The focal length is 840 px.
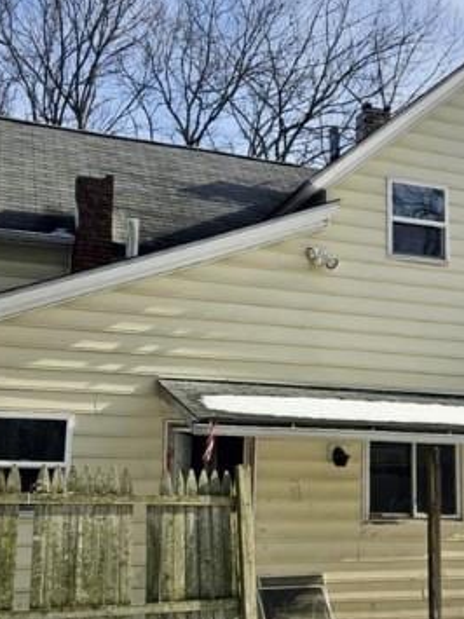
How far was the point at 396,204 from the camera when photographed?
34.1ft

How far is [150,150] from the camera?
45.7 feet

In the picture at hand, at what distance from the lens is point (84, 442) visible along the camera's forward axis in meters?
8.51

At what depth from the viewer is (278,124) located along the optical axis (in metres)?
25.8

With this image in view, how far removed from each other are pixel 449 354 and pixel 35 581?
20.2 ft

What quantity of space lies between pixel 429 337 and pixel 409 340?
301mm

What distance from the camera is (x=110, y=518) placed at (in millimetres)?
5763

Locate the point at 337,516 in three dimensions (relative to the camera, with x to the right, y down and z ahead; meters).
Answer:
(1.18, 2.33, 9.21)

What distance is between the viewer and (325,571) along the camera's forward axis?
29.6ft

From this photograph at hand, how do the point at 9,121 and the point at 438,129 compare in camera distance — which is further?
the point at 9,121

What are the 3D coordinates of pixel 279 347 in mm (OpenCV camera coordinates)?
(551, 438, 9458)

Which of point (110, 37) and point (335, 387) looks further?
point (110, 37)

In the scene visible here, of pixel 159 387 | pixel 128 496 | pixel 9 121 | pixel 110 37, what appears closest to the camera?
pixel 128 496

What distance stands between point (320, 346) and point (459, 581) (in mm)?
3222

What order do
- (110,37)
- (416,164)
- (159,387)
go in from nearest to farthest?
(159,387) < (416,164) < (110,37)

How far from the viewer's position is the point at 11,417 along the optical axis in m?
8.42

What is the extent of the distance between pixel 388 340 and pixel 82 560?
5.28 metres

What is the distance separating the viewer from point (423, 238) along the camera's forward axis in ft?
34.2

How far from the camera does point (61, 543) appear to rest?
5.64 metres

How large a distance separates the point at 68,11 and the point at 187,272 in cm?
1813

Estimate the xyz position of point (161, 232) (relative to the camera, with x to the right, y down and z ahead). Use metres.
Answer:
(-0.92, -1.01, 11.41)

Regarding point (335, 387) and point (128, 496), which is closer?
point (128, 496)

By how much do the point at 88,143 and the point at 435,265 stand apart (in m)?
6.19
